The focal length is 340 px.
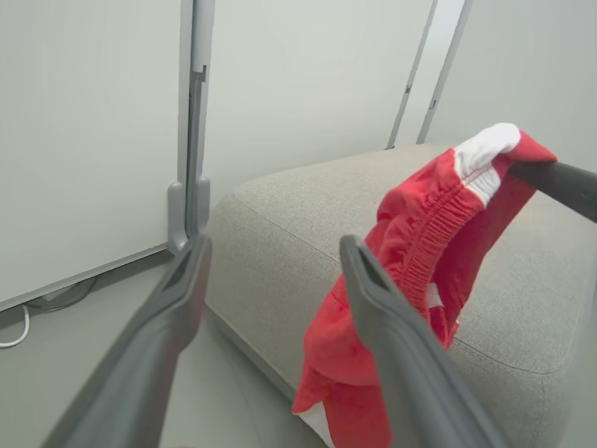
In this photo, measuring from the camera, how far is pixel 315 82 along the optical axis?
99.6 centimetres

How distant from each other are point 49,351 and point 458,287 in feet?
2.379

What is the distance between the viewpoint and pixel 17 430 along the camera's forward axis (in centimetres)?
48.2

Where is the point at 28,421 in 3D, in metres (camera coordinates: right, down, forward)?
(-0.423, 0.310, 0.496)

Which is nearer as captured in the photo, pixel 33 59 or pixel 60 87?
pixel 33 59

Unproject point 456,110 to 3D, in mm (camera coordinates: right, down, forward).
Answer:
(648, -465, 1391)

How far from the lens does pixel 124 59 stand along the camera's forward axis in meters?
0.581

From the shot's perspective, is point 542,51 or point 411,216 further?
point 542,51

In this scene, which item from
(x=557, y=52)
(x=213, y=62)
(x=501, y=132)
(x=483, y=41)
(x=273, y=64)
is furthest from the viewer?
(x=483, y=41)

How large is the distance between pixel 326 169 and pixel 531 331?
0.433 m

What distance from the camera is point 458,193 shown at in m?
0.169

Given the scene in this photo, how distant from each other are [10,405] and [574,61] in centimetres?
172.0

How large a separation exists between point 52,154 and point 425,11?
135.7cm

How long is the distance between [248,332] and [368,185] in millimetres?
329

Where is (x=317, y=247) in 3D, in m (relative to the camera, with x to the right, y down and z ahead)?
(0.026, 0.032, 0.458)

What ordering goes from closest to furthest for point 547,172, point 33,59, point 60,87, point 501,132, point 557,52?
point 501,132 < point 547,172 < point 33,59 < point 60,87 < point 557,52

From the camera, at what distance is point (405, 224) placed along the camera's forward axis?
182 millimetres

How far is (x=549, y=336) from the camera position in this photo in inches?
14.42

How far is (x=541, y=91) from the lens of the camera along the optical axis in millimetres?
1190

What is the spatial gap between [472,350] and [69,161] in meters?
0.676

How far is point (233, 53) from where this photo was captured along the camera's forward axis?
0.745 metres

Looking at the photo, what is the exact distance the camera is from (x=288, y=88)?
0.927 m

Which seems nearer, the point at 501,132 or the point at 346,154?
the point at 501,132
